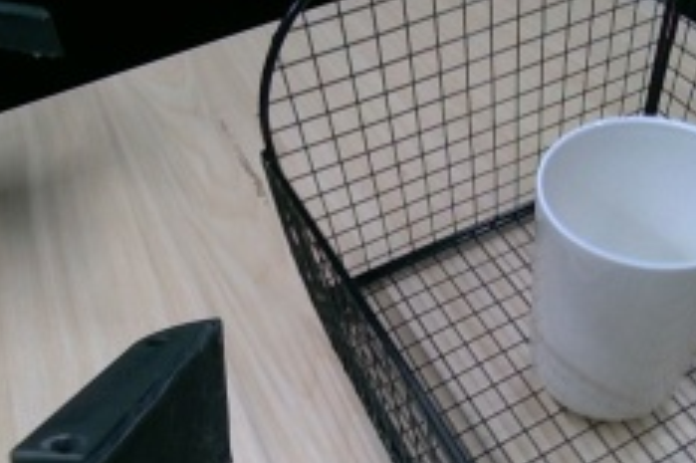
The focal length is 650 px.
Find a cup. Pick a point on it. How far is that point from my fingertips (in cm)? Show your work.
Where the fingertips would meet: at (462, 357), depth ≈ 11.2 cm
Cup: at (643, 264), depth ≈ 18.7 cm
Forward = object depth − fingertip depth = 18.7 − 11.2 = 7.5 cm
Right of the fingertips ≈ 5.9 cm
Down from the fingertips ≈ -2.1 cm
Straight-line distance = √(forward² + right² + down²) = √(7.5² + 5.9² + (-2.1)²) = 9.8 cm
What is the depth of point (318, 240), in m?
0.22
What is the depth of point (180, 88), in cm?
47.6
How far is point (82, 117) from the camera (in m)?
0.46
